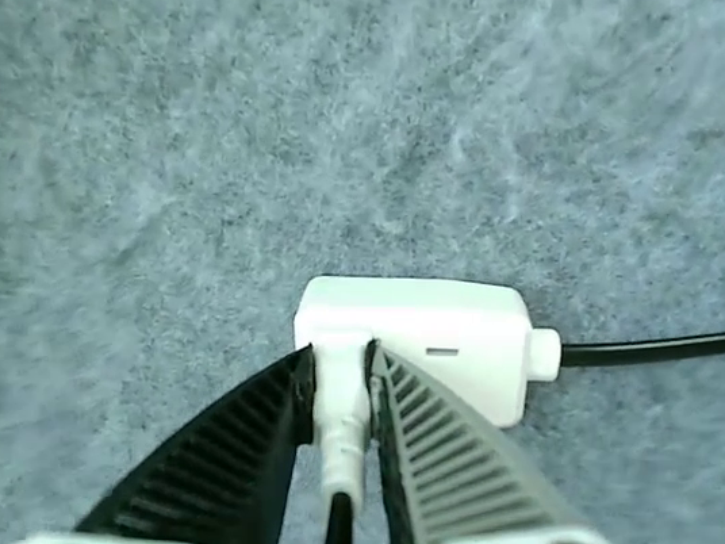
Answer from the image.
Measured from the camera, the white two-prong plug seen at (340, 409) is 118 mm away.
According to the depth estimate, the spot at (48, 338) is 123 mm from the camera.
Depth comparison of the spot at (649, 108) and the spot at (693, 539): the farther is the spot at (693, 539).
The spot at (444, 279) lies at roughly 119 mm from the camera.
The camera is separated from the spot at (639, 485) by 139 mm.
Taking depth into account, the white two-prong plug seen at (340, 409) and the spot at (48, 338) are 61 mm apart.
